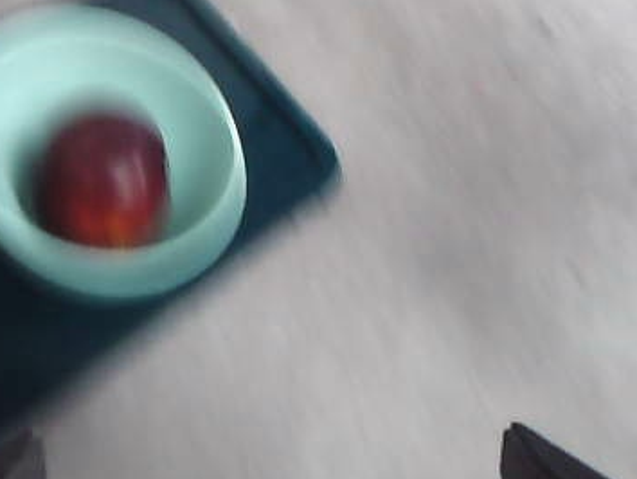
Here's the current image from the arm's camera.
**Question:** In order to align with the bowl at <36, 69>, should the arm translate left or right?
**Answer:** left

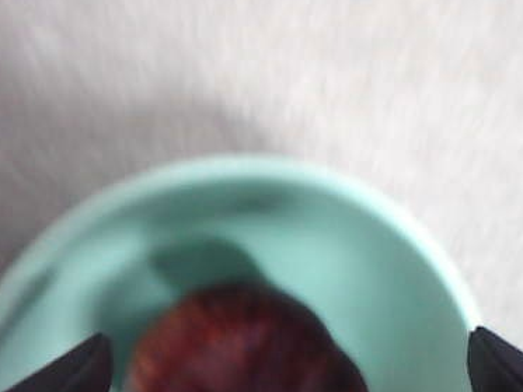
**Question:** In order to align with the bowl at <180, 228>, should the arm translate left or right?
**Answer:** left

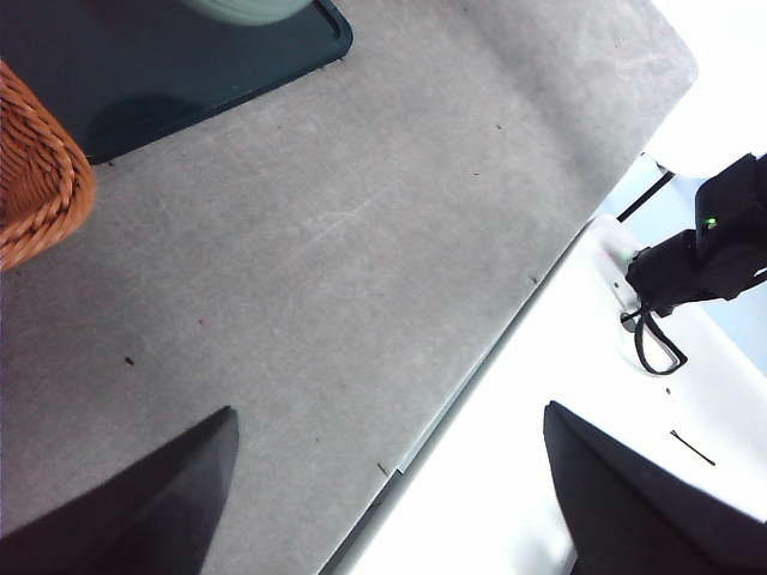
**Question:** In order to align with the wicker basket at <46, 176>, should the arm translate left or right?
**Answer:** left

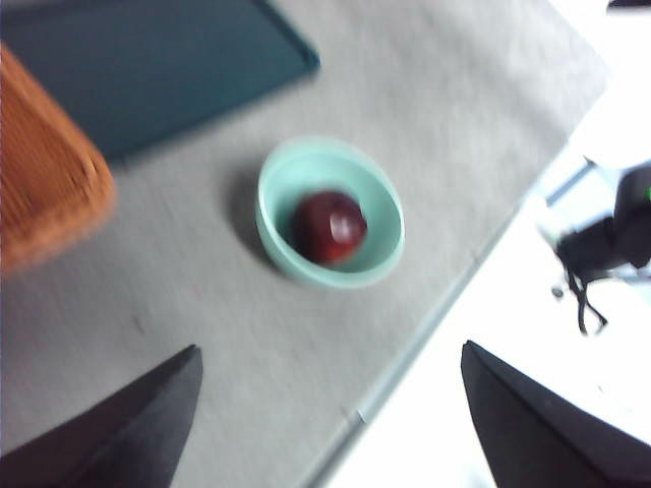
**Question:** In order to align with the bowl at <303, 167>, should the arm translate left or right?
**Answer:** left

